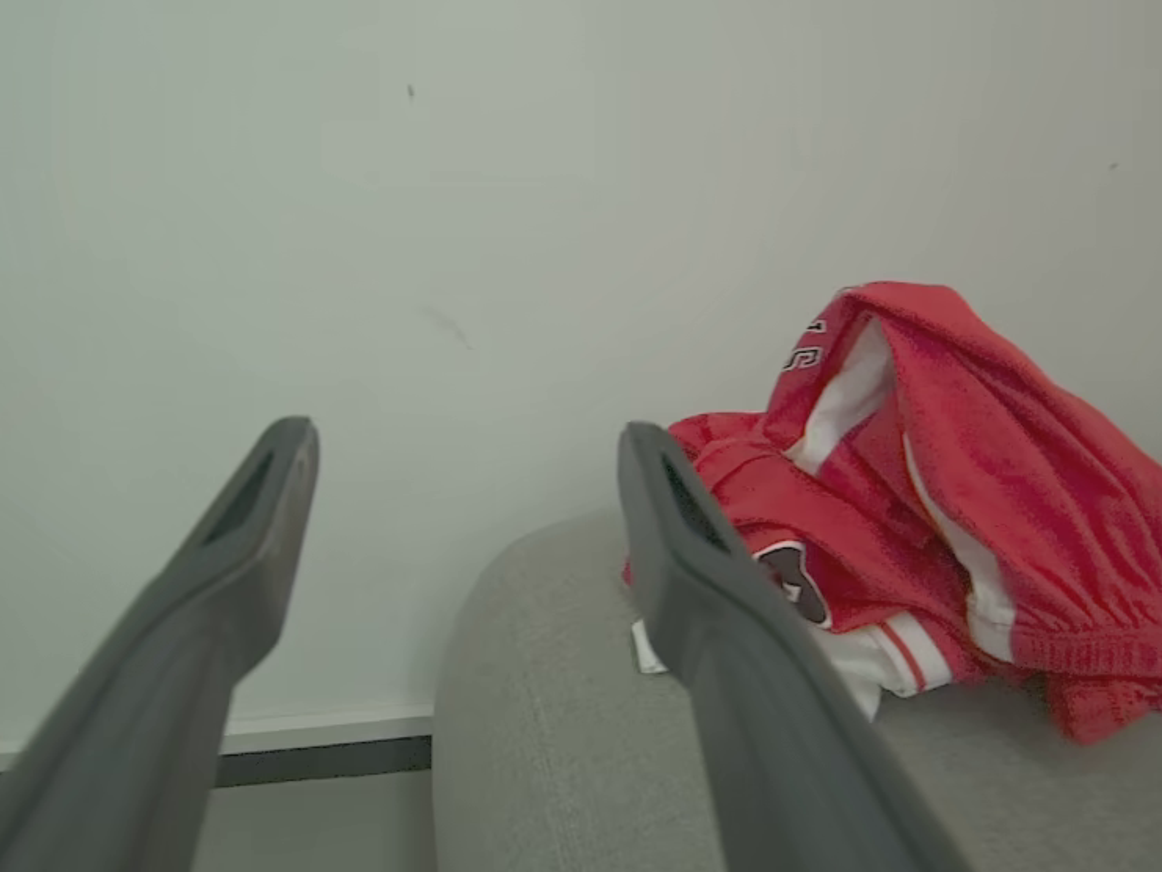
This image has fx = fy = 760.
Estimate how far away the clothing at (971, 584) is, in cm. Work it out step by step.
Physical size ≈ 12.3 cm
Edge pixels: (893, 674), (1111, 424)
Apparent size = √((1111 - 893)² + (674 - 424)²) = 332 px
Depth = focal length · physical size / apparent size = 760 · 12.3 / 332 = 28.2 cm
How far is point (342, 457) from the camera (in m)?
0.600
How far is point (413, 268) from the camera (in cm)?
55.5
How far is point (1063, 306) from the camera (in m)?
0.630
